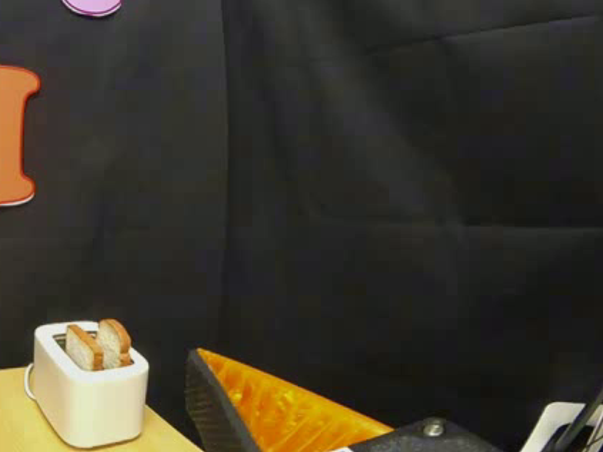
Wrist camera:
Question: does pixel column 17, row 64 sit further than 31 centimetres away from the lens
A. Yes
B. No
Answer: A

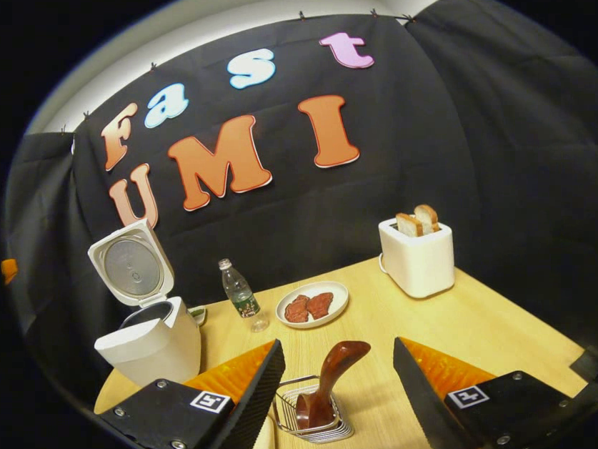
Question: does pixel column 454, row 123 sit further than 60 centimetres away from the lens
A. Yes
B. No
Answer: A

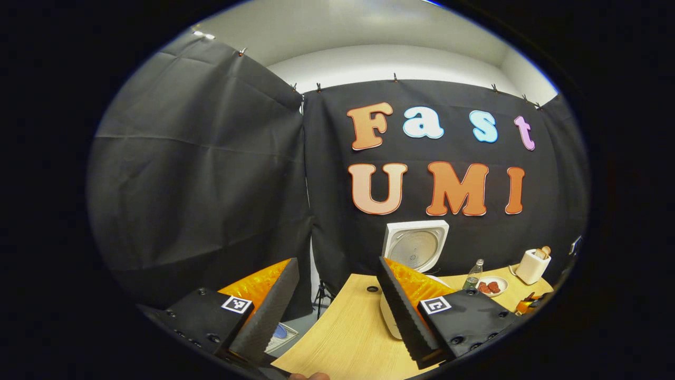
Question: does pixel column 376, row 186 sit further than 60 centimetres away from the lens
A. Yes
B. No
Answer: A

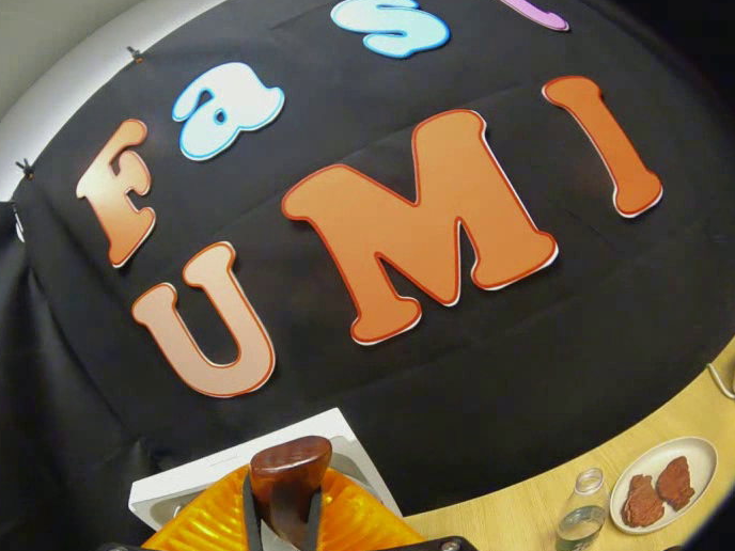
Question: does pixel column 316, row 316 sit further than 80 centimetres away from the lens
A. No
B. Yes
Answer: A

